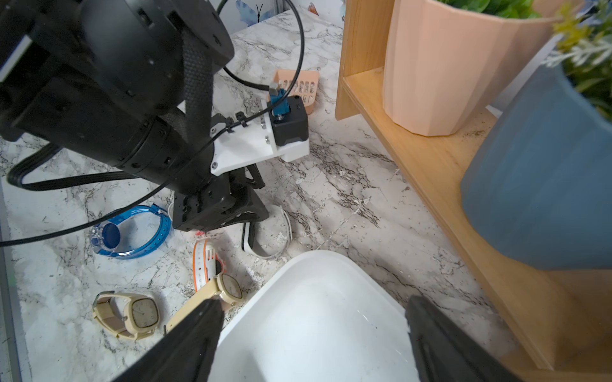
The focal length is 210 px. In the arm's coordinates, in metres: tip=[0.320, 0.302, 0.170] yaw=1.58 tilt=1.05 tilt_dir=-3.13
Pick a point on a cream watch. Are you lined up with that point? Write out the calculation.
Cream watch: at (134, 327)
Where the gripper would land if lowered vertically: (306, 328)
Gap right in the picture ≈ -0.166 m
Gap up in the picture ≈ -0.001 m
Picture right, in the arm's axes = (cos(yaw), sin(yaw)) = (cos(1.58), sin(1.58)) = (-0.009, 1.000)
Picture up, in the arm's axes = (-sin(yaw), cos(yaw)) = (-1.000, -0.009)
Move = gap right * picture right + gap up * picture up = -0.166 * (-0.009, 1.000) + (-0.001) * (-1.000, -0.009) = (0.002, -0.166) m
New position = tip + move = (0.320, 0.302) + (0.002, -0.166) = (0.322, 0.136) m
Distance to move = sqrt(0.002^2 + (-0.166)^2) = 0.166 m
Lined up (within 0.02 m)? 0.166 >= 0.02, so no
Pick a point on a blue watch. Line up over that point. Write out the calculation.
Blue watch: at (105, 237)
Where the gripper would land if lowered vertically: (306, 328)
Gap right in the picture ≈ -0.240 m
Gap up in the picture ≈ 0.082 m
Picture right, in the arm's axes = (cos(yaw), sin(yaw)) = (cos(1.58), sin(1.58)) = (-0.009, 1.000)
Picture up, in the arm's axes = (-sin(yaw), cos(yaw)) = (-1.000, -0.009)
Move = gap right * picture right + gap up * picture up = -0.240 * (-0.009, 1.000) + 0.082 * (-1.000, -0.009) = (-0.080, -0.241) m
New position = tip + move = (0.320, 0.302) + (-0.080, -0.241) = (0.240, 0.061) m
Distance to move = sqrt((-0.080)^2 + (-0.241)^2) = 0.254 m
Lined up before the move (within 0.02 m)? 0.254 >= 0.02, so no
